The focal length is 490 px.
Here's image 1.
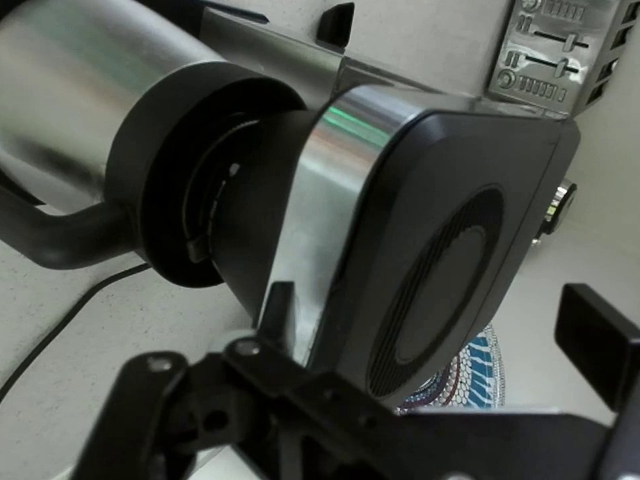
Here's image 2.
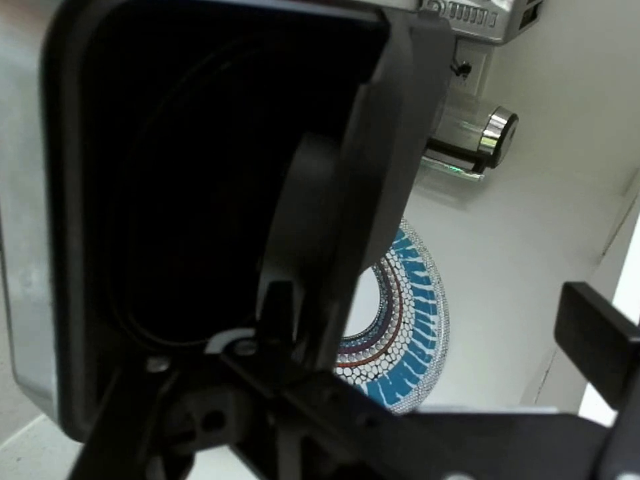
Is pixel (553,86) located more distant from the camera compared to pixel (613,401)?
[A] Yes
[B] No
A
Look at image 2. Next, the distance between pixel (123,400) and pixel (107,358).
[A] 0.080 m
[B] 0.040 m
A
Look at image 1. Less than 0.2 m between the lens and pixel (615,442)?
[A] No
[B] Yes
B
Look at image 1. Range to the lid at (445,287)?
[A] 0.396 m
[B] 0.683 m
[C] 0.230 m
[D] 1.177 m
C
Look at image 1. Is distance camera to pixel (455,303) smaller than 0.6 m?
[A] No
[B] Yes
B
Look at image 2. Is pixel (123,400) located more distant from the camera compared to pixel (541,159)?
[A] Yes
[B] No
B
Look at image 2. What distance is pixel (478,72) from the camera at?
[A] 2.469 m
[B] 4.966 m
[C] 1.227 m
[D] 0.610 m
C
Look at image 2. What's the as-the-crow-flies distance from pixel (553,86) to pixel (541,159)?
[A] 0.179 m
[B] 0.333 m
A
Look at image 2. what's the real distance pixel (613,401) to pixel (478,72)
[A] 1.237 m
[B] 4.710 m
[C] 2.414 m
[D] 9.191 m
A
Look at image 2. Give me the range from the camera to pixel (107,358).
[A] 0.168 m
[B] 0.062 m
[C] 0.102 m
A
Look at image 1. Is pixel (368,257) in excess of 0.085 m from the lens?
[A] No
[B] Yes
B
